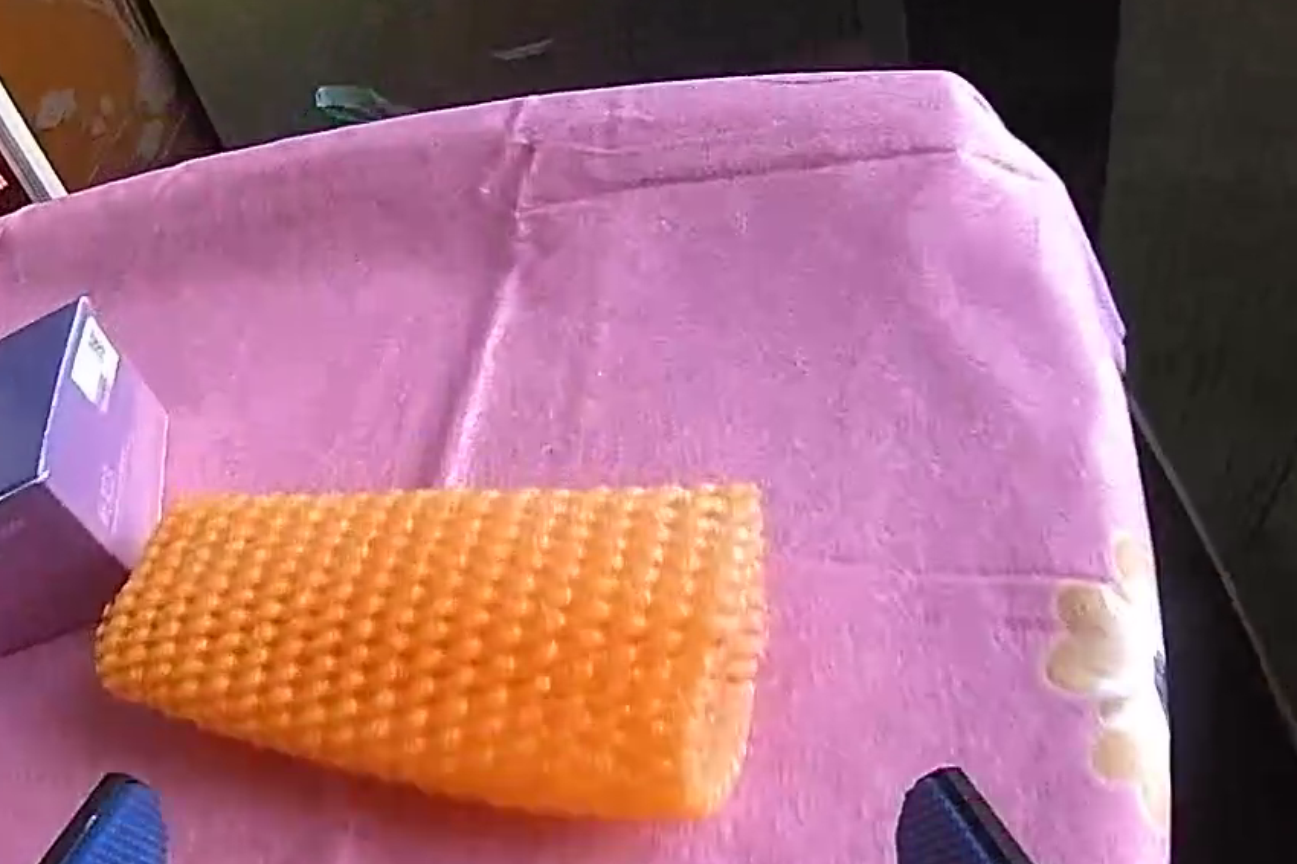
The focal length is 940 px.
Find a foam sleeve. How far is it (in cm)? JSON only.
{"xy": [438, 651], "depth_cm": 17.3}
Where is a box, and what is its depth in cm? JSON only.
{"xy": [3, 506], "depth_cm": 20.3}
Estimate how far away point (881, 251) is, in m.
0.24
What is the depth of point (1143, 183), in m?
0.77
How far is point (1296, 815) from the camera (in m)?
0.64
